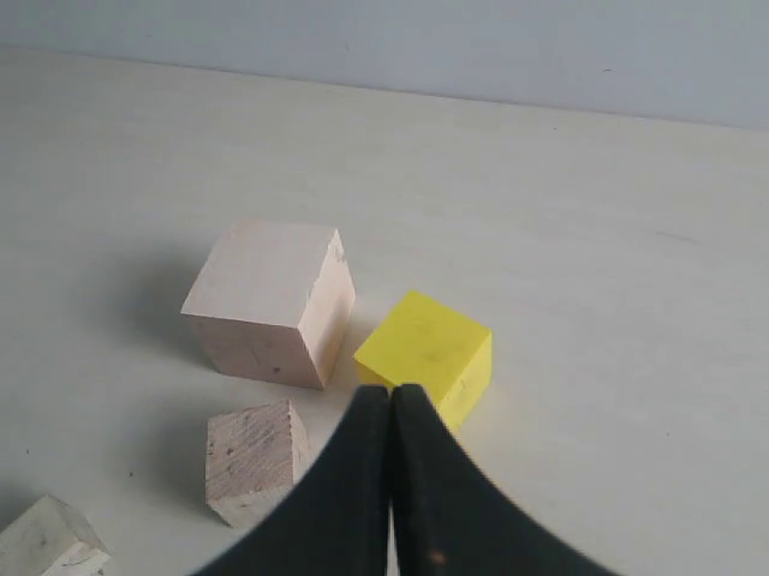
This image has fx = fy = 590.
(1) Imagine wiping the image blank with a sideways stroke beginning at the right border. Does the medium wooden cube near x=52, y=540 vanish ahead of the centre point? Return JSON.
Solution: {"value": "no"}
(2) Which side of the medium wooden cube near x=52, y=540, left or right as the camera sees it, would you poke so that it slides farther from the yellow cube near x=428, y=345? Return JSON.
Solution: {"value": "right"}
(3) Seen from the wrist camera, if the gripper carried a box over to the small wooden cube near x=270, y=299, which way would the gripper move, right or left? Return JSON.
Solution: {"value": "left"}
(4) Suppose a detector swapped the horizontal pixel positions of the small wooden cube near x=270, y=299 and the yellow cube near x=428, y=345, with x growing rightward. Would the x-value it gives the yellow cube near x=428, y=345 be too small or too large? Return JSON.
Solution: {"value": "too small"}
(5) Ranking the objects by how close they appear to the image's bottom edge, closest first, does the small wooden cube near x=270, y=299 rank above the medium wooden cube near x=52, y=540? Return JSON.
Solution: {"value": "no"}
